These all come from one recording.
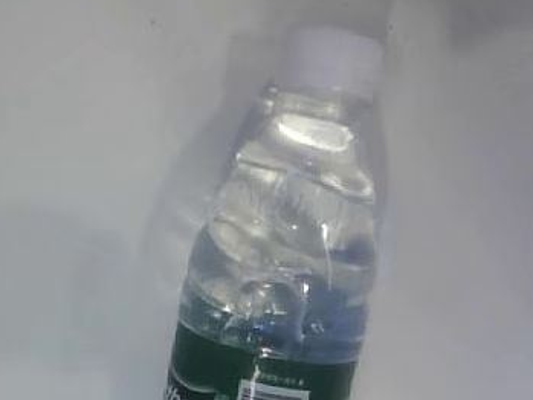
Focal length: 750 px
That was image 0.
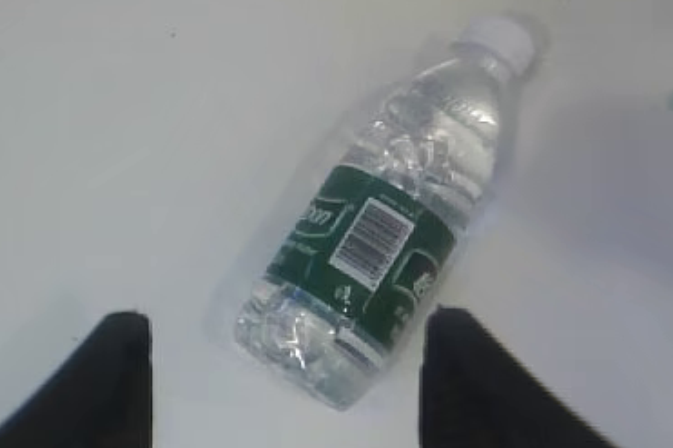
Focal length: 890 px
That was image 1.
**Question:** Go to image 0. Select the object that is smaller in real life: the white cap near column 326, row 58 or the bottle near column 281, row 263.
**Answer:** The white cap

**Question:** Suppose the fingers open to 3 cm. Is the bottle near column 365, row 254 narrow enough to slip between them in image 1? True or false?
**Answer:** False

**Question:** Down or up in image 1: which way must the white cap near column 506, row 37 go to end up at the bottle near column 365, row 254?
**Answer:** Down

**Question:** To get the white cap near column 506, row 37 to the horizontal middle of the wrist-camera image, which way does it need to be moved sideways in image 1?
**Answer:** Left

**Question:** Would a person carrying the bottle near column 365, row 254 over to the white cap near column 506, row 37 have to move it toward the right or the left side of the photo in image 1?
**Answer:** Right

